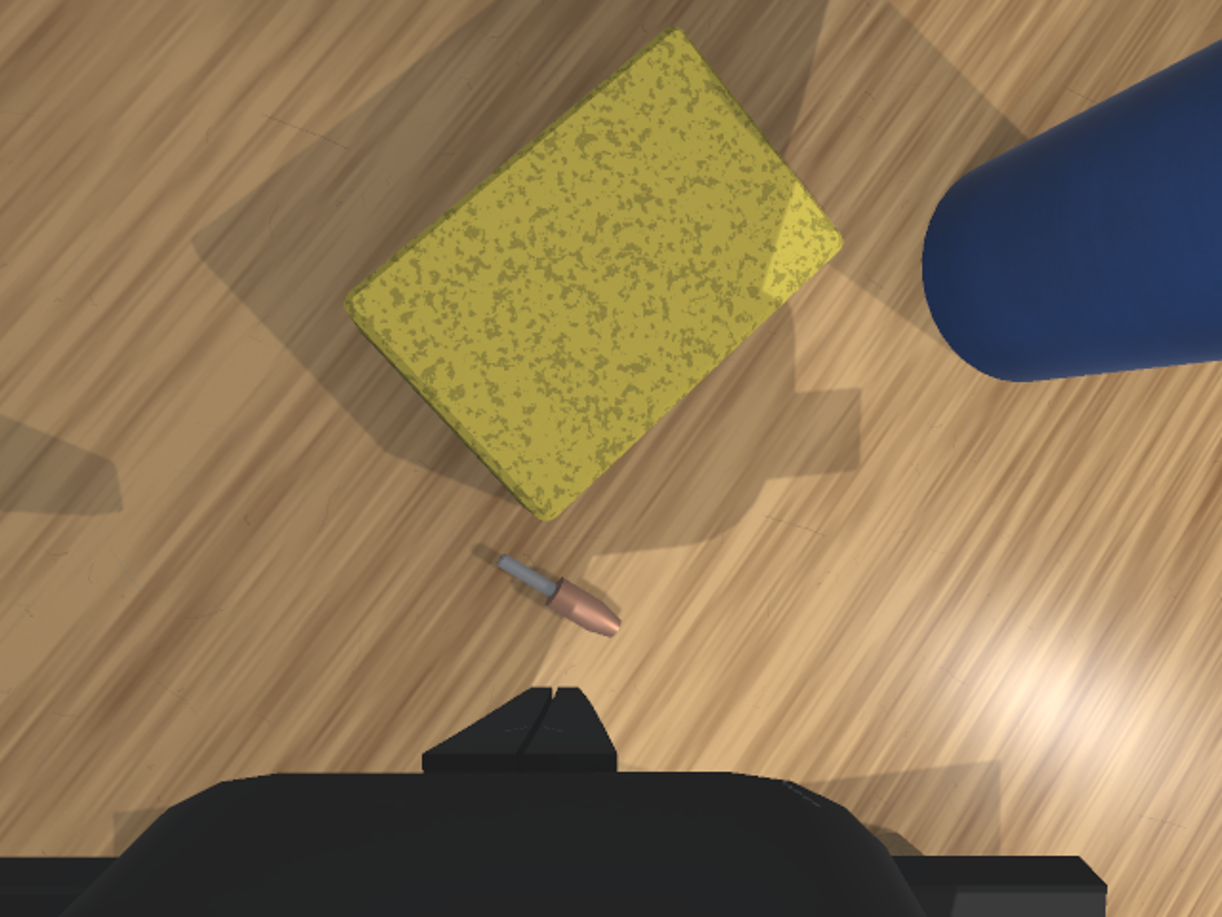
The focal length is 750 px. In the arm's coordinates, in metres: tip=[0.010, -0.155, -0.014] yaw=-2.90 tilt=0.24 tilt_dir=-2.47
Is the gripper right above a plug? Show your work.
Plug: pixel (568, 598)
Where the gripper would land: (516, 622)
Gap right in the image ~ 0.013 m
Gap up in the image ~ 0.008 m
Image right, in the arm's axes = (cos(yaw), sin(yaw)) = (cos(-2.90), sin(-2.90)) = (-0.971, -0.239)
Image up, in the arm's axes = (-sin(yaw), cos(yaw)) = (0.239, -0.971)
Move = gap right * image right + gap up * image up = 0.013 * (-0.971, -0.239) + 0.008 * (0.239, -0.971) = (-0.011, -0.011) m
New position = tip + move = (0.010, -0.155) + (-0.011, -0.011) = (-0.001, -0.166) m
Distance to move = sqrt((-0.011)**2 + (-0.011)**2) = 0.016 m
Lined up (within 0.02 m)? 0.016 < 0.02, so yes
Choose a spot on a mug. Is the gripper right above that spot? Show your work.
Mug: pixel (1091, 239)
Where the gripper would land: (516, 622)
Gap right in the image ~ 0.132 m
Gap up in the image ~ 0.100 m
Image right, in the arm's axes = (cos(yaw), sin(yaw)) = (cos(-2.90), sin(-2.90)) = (-0.971, -0.239)
Image up, in the arm's axes = (-sin(yaw), cos(yaw)) = (0.239, -0.971)
Move = gap right * image right + gap up * image up = 0.132 * (-0.971, -0.239) + 0.100 * (0.239, -0.971) = (-0.104, -0.129) m
New position = tip + move = (0.010, -0.155) + (-0.104, -0.129) = (-0.094, -0.284) m
Distance to move = sqrt((-0.104)**2 + (-0.129)**2) = 0.166 m
Lined up (within 0.02 m)? 0.166 >= 0.02, so no
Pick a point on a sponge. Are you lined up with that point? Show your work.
Sponge: pixel (596, 274)
Where the gripper would land: (516, 622)
Gap right in the image ~ 0.017 m
Gap up in the image ~ 0.094 m
Image right, in the arm's axes = (cos(yaw), sin(yaw)) = (cos(-2.90), sin(-2.90)) = (-0.971, -0.239)
Image up, in the arm's axes = (-sin(yaw), cos(yaw)) = (0.239, -0.971)
Move = gap right * image right + gap up * image up = 0.017 * (-0.971, -0.239) + 0.094 * (0.239, -0.971) = (0.006, -0.095) m
New position = tip + move = (0.010, -0.155) + (0.006, -0.095) = (0.016, -0.250) m
Distance to move = sqrt(0.006**2 + (-0.095)**2) = 0.095 m
Lined up (within 0.02 m)? 0.095 >= 0.02, so no
